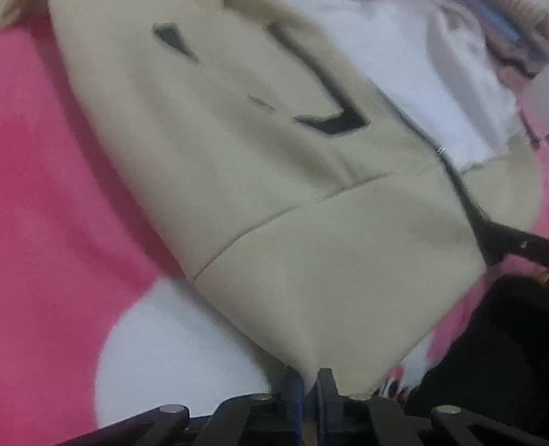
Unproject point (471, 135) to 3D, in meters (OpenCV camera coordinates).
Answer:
(0.200, -0.097, 0.384)

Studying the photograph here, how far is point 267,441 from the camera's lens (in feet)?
0.30

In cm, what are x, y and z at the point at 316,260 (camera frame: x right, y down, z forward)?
(2.0, 1.8, 19.3)

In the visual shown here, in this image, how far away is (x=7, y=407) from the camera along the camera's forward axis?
0.11 meters

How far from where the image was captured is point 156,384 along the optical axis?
142mm

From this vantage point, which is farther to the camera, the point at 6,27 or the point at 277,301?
the point at 6,27

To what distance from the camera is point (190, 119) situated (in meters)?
0.20

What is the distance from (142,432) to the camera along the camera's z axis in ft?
0.27

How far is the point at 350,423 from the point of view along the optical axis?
3.77 inches

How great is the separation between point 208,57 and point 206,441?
9.48 inches

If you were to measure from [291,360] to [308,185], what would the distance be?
0.316 feet

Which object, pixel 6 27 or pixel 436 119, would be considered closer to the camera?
pixel 6 27

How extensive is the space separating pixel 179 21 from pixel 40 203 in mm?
184

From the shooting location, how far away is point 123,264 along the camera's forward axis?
161mm

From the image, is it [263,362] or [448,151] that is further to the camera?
[448,151]

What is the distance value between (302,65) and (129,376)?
257 millimetres

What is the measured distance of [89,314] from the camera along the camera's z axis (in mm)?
144

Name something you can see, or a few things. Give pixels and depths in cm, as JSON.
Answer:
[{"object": "beige zip jacket", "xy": [249, 139], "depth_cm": 21.3}]
